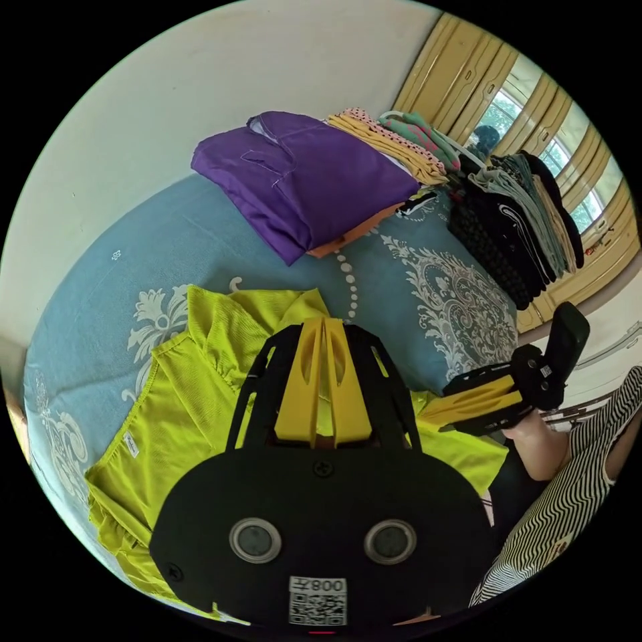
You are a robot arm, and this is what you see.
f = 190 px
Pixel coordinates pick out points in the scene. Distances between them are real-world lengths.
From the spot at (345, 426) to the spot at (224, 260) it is 322 mm.
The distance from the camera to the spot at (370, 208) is 280 mm.
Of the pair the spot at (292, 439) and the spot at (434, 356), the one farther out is the spot at (434, 356).
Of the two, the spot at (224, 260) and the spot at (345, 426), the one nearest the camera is the spot at (345, 426).
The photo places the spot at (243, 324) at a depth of 226 mm.
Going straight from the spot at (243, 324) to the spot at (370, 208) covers 276 mm.
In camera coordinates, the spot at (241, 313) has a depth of 226 mm.
